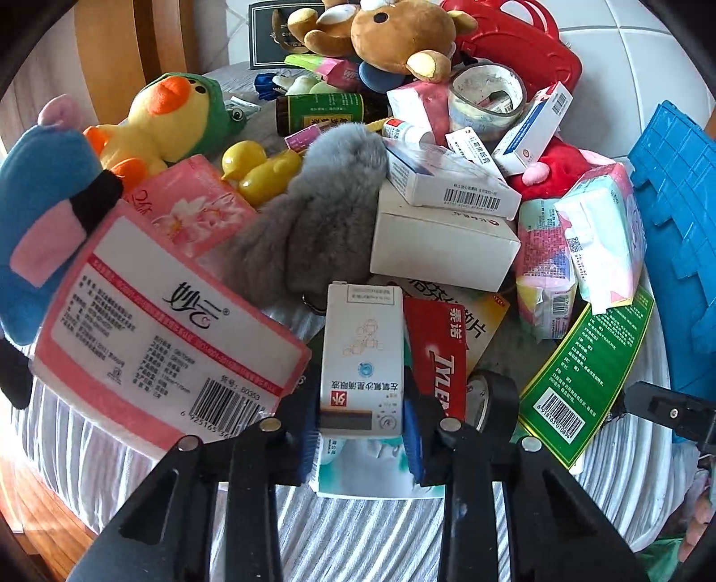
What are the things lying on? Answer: A grey striped fabric surface.
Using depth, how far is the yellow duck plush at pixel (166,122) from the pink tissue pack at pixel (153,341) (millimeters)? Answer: approximately 214 millimetres
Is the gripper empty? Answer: No, it's holding a box.
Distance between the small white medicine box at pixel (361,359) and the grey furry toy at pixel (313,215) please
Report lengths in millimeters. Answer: approximately 83 millimetres
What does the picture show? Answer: A black gripper holds a white medicine box above a cluttered pile of plush toys, boxes, soft packs and tape on striped fabric.
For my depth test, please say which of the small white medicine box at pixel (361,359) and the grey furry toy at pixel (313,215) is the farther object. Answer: the grey furry toy
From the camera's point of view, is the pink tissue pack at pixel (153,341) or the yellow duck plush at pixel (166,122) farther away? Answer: the yellow duck plush
